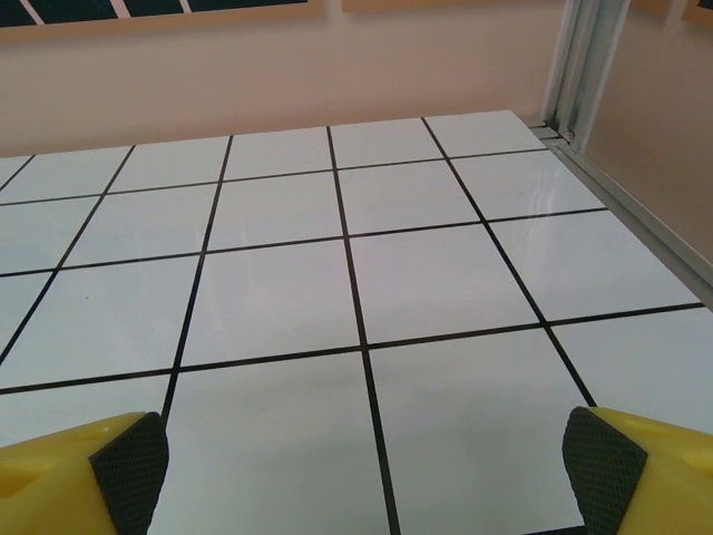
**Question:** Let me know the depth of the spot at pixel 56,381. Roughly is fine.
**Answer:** 23 centimetres.

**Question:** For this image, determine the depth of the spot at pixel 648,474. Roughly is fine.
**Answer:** 7 centimetres.

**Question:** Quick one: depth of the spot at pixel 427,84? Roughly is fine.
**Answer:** 46 centimetres.

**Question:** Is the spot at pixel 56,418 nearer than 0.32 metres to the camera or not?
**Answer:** Yep.

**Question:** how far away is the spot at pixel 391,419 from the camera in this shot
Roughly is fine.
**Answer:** 20 centimetres.

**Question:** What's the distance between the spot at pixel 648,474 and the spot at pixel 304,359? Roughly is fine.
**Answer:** 18 centimetres.

